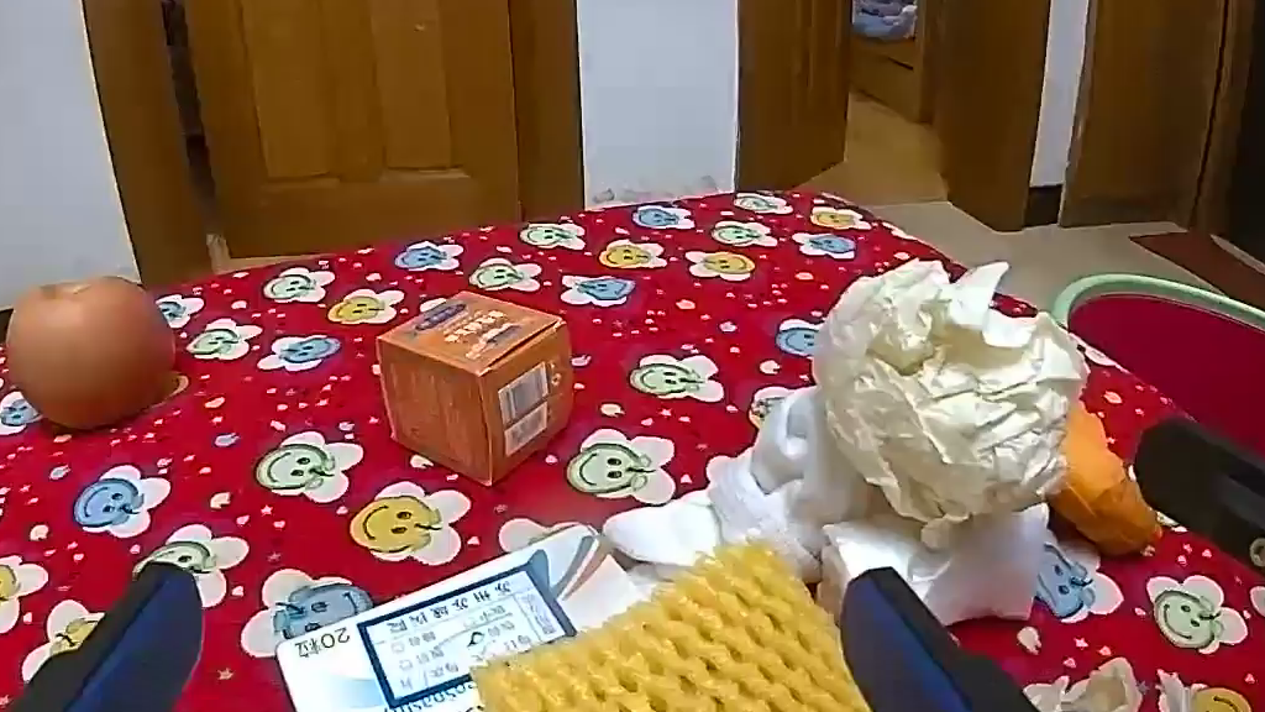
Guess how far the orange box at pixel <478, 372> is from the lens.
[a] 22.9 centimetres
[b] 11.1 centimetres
a
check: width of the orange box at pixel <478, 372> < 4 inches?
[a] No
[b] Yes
b
